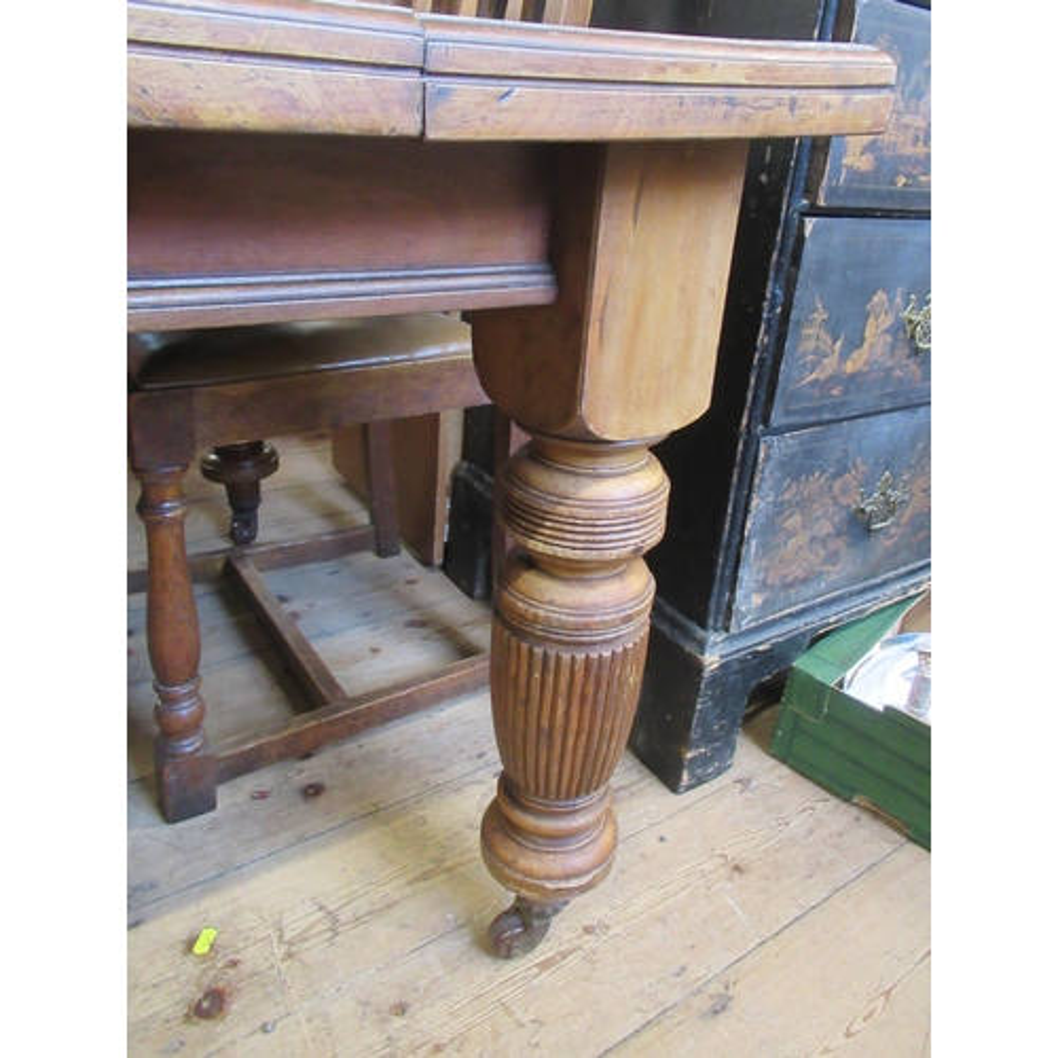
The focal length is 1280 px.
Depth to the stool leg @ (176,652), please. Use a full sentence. Judging by eye, the stool leg @ (176,652) is 1.33 m from the camera.
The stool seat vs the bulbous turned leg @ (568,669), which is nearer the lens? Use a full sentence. Out of the stool seat and the bulbous turned leg @ (568,669), closest to the camera is the bulbous turned leg.
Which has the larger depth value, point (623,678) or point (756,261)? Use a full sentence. Comparing point (756,261) and point (623,678), the more distant object is point (756,261).
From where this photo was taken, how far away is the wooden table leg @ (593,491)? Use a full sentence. From the viewpoint of this photo, the wooden table leg @ (593,491) is 1.01 m away.
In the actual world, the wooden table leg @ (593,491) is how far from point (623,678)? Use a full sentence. Taking depth into account, the wooden table leg @ (593,491) and point (623,678) are 0.17 m apart.
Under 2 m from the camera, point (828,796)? Yep
